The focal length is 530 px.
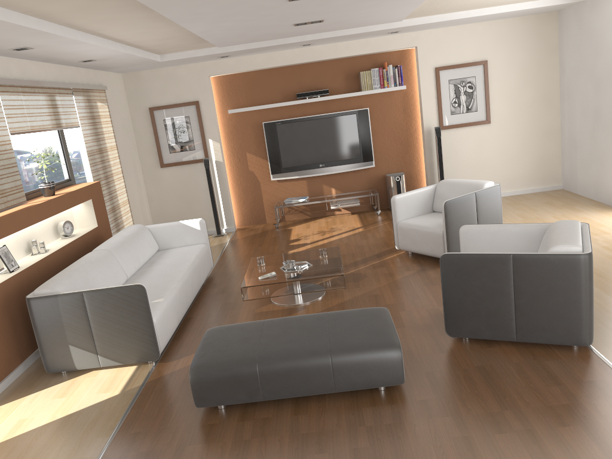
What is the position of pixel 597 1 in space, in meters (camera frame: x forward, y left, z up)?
(6.34, -3.49, 2.73)

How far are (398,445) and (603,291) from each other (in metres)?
2.48

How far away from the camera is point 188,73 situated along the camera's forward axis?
299 inches

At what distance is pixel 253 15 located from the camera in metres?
4.37

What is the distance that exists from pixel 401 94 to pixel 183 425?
19.9 feet

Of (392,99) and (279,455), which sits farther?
(392,99)

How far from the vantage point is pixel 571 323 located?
3311 millimetres

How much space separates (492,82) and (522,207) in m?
1.87

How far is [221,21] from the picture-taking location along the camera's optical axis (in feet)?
14.7

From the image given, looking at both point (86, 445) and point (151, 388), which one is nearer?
point (86, 445)

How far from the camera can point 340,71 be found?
7.81 meters

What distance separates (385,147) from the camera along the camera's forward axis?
26.4ft

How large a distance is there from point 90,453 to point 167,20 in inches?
135

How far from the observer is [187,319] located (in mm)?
4825

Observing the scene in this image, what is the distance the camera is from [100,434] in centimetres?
319

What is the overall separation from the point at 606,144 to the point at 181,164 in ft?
18.8

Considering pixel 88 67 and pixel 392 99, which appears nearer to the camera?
pixel 88 67

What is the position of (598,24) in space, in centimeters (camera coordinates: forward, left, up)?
(639, -353, 247)

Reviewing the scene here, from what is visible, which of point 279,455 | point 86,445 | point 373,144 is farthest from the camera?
point 373,144

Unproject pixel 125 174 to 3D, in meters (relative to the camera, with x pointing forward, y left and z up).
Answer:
(7.27, 2.47, 0.76)

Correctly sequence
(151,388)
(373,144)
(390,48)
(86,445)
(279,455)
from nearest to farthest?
1. (279,455)
2. (86,445)
3. (151,388)
4. (390,48)
5. (373,144)

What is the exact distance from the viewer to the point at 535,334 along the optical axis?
11.2 feet

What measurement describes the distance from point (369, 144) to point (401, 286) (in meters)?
3.55
